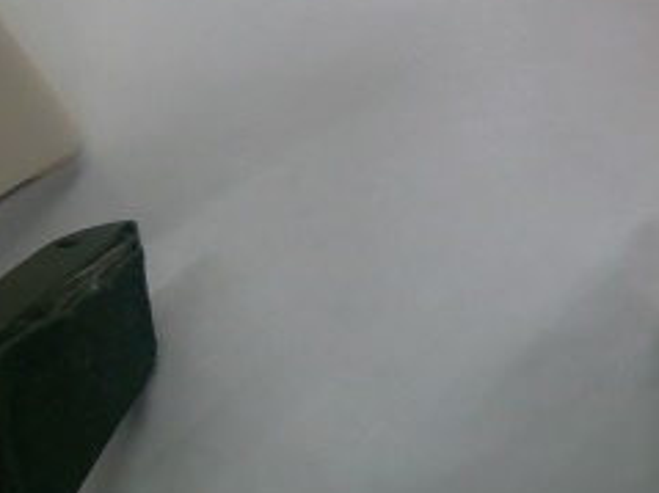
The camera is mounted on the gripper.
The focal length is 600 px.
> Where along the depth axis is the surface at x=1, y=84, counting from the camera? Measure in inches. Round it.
Looks like 4 inches.
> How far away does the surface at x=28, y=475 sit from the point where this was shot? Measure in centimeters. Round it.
Close to 7 centimeters.
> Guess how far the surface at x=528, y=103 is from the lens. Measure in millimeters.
Approximately 120 millimeters.
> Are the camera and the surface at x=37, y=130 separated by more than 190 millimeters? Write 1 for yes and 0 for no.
0
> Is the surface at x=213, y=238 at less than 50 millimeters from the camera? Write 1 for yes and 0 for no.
0
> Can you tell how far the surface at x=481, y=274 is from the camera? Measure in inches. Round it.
Close to 4 inches.
